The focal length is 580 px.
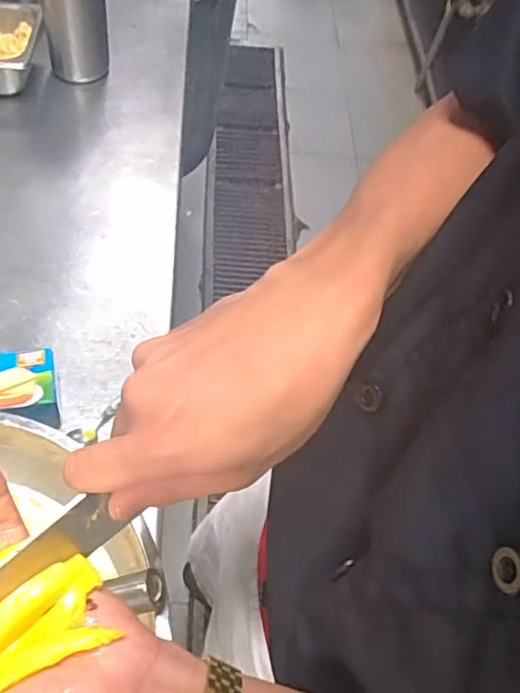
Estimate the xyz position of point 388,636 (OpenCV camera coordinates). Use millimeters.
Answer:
(55, 127, 252)

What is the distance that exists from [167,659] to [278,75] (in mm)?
2273

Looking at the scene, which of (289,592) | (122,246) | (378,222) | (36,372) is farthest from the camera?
(122,246)

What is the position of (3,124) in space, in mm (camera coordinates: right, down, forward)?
(-361, -307, 799)

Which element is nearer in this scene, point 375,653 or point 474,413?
point 474,413

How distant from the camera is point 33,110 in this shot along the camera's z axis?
82.8 cm

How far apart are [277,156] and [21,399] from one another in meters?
1.725

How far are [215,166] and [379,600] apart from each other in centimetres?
187.7

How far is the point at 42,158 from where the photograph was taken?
30.66 inches

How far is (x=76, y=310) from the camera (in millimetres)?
631

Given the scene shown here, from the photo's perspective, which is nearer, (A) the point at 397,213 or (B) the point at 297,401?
(B) the point at 297,401

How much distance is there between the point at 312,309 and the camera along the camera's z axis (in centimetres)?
25.7

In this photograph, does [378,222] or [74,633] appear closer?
[74,633]

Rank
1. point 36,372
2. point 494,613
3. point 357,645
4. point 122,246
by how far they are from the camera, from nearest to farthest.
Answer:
point 494,613
point 357,645
point 36,372
point 122,246

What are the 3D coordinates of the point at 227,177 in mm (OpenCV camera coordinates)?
(-122, -543, 1975)

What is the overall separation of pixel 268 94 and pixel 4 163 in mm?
1625

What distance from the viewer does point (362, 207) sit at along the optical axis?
1.026ft

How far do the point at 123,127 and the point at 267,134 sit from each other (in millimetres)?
1364

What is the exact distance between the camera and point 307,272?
0.269m

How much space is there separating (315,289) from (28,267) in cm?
49.4

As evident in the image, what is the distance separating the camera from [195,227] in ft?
5.990

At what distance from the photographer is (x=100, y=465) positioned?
24.3 cm

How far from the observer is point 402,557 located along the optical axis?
0.249 meters
